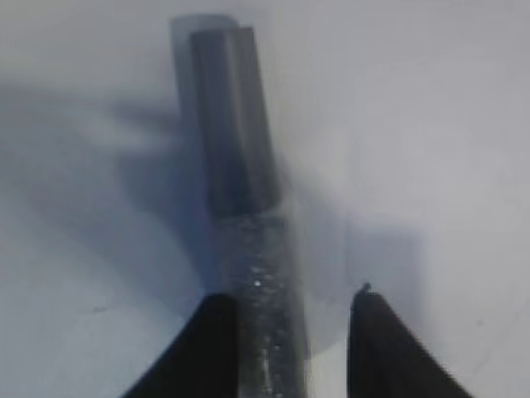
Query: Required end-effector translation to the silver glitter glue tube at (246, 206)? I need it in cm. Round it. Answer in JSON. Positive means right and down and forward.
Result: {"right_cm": -1, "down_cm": -2, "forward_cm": 1}
